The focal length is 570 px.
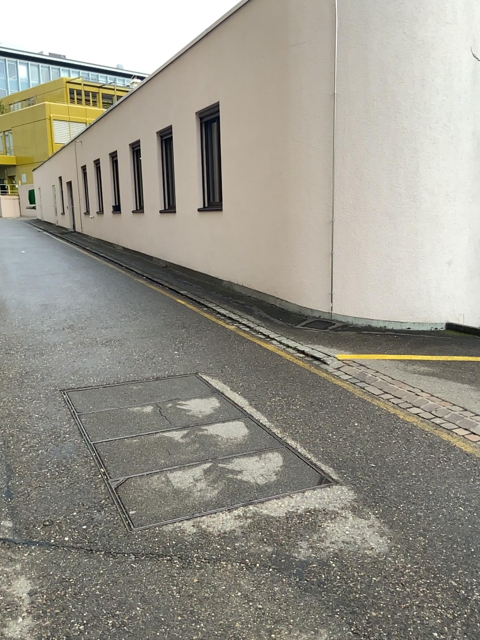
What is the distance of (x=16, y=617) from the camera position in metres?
2.16

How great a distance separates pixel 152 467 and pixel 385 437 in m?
1.56

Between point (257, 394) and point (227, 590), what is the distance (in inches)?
95.4

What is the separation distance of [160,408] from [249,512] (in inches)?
62.7

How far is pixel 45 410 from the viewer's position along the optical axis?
424 cm

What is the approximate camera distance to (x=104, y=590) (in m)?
2.32

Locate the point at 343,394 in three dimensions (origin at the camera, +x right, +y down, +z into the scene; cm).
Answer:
(85, 62, 472)

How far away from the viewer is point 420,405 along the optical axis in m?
4.44

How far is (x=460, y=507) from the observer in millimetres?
2958

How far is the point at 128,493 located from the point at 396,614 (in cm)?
149

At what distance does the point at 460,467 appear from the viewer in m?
3.40

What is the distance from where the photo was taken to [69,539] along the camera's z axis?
2.66 meters

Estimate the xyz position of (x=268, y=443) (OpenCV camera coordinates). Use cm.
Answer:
(18, 81, 377)

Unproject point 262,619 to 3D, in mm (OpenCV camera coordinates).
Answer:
(85, 1132, 2177)

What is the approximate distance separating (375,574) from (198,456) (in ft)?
4.60

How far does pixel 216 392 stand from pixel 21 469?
1800mm

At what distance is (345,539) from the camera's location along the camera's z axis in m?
2.69

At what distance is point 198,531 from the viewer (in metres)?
2.74
